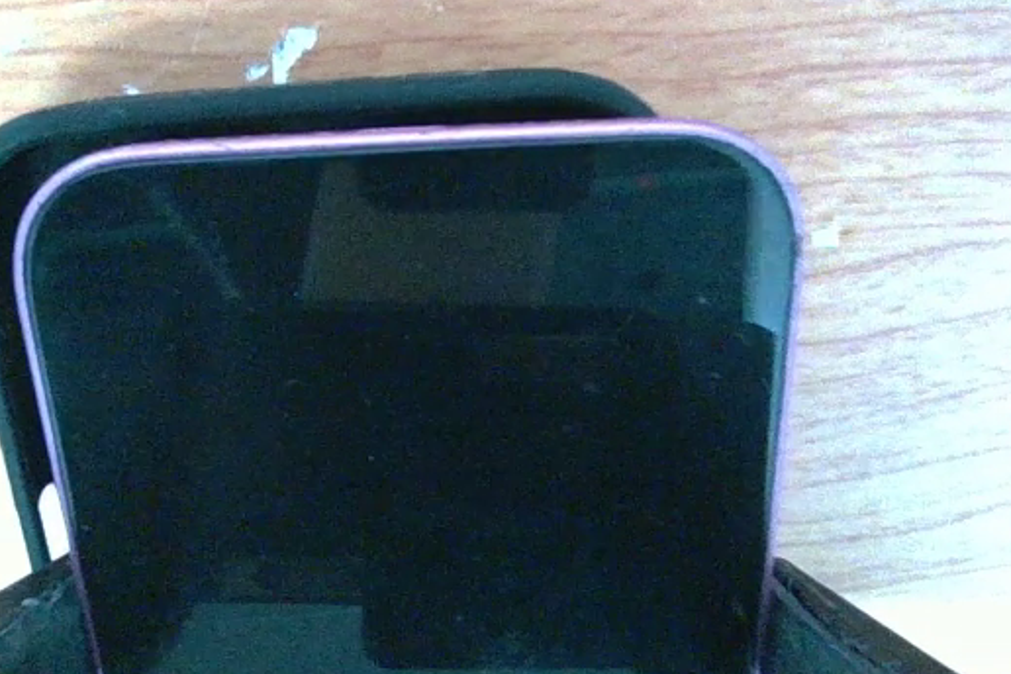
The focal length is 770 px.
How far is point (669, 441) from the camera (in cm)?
7.3
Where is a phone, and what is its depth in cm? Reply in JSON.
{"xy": [410, 406], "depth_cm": 7.3}
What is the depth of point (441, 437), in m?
0.074
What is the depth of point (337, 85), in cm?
8.2
